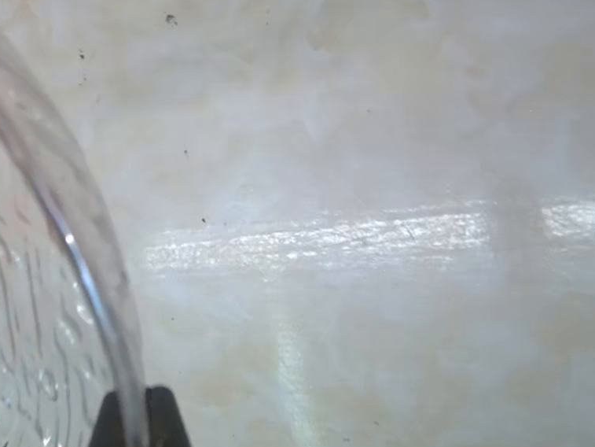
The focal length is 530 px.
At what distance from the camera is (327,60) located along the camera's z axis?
0.600 feet

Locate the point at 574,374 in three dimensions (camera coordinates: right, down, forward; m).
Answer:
(0.081, 0.041, 0.212)

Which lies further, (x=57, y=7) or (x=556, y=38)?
(x=57, y=7)

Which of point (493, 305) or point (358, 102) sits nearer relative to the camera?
point (358, 102)

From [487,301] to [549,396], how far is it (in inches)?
1.36

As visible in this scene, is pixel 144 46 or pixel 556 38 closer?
pixel 556 38

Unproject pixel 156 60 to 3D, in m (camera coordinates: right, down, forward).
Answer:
(-0.053, -0.059, 0.195)

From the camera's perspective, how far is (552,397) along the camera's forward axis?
0.217 meters

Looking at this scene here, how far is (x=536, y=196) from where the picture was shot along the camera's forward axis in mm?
189

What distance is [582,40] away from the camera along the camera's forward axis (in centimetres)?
16.8

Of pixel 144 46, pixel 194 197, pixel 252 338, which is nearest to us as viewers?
pixel 144 46

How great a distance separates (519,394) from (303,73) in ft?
0.406

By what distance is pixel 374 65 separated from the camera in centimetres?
18.1

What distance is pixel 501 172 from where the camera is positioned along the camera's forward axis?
0.188 m

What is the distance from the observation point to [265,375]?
0.245m

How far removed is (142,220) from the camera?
228 mm

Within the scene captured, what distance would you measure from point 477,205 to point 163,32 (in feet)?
0.391

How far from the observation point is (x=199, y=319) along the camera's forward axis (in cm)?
24.2

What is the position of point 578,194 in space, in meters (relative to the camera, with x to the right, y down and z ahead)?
(0.077, -0.011, 0.187)

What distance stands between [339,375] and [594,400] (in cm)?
7.7

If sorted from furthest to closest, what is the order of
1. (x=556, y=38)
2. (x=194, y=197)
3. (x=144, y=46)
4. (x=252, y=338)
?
1. (x=252, y=338)
2. (x=194, y=197)
3. (x=144, y=46)
4. (x=556, y=38)

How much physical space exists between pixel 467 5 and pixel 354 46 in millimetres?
33

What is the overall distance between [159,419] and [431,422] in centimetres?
16.6
